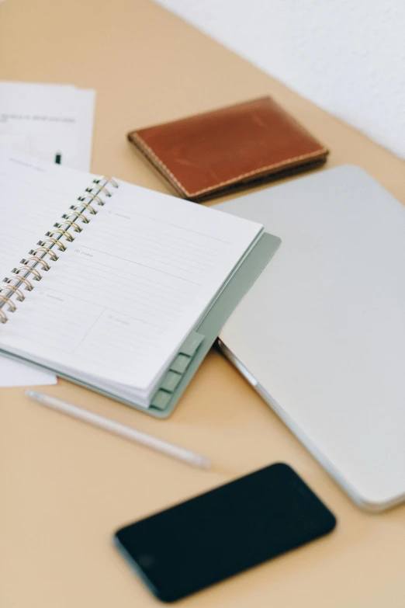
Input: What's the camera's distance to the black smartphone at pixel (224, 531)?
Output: about 67.4 cm
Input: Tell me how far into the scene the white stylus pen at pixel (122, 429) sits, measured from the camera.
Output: about 72.7 cm
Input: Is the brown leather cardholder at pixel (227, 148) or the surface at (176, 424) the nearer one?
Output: the surface at (176, 424)
